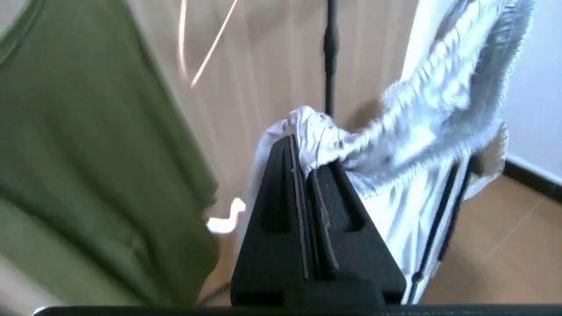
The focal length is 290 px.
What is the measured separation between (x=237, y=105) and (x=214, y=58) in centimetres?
17.5

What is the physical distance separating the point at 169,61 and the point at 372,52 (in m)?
0.81

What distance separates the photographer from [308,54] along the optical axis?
967 millimetres

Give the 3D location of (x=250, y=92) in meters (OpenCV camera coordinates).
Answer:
(-0.091, -0.220, 0.919)

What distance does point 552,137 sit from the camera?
1.09 metres

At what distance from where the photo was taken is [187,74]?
0.77m

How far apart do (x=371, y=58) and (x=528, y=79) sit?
0.59 meters

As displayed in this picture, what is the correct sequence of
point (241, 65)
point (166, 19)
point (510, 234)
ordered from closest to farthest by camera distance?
1. point (166, 19)
2. point (241, 65)
3. point (510, 234)

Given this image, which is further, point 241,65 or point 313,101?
point 313,101

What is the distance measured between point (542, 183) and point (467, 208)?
1.135 feet

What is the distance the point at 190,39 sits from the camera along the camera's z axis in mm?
722

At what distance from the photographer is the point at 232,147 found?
39.40 inches

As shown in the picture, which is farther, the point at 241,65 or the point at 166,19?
the point at 241,65

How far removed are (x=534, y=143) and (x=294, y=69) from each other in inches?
40.95

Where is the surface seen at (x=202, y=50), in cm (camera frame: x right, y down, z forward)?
(-20.4, -29.5, 75.4)

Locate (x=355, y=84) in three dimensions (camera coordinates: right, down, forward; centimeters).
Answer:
(32.2, -31.9, 119.1)

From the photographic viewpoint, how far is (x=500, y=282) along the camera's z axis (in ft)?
3.12

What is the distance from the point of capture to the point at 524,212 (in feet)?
3.72

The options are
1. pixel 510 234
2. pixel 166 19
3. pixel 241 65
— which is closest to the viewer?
pixel 166 19

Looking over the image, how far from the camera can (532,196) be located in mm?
1187

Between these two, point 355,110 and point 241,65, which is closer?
point 241,65

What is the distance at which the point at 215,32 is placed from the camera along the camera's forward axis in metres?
0.75

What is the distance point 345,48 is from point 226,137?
55.0cm
